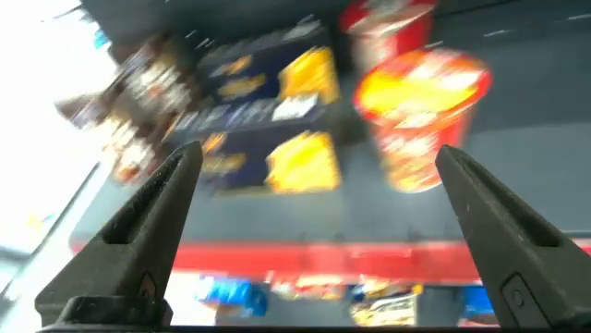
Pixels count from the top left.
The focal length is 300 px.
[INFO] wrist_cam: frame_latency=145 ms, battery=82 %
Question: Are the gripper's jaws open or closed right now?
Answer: open

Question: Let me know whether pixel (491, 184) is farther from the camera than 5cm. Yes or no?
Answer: yes

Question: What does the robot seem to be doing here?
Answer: It seems to be reaching toward packaged goods on a shelf, perhaps to pick one up.

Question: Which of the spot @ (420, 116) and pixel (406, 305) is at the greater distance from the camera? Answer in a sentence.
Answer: Measured from the camera, the farther of the spot @ (420, 116) and pixel (406, 305) is pixel (406, 305).

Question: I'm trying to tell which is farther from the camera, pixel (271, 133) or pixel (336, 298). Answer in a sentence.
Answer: Of pixel (271, 133) and pixel (336, 298), the one sitting further away is pixel (336, 298).

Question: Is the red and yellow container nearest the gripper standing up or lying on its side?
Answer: standing upright

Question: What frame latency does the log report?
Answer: The log reports a frame latency of 145 ms.

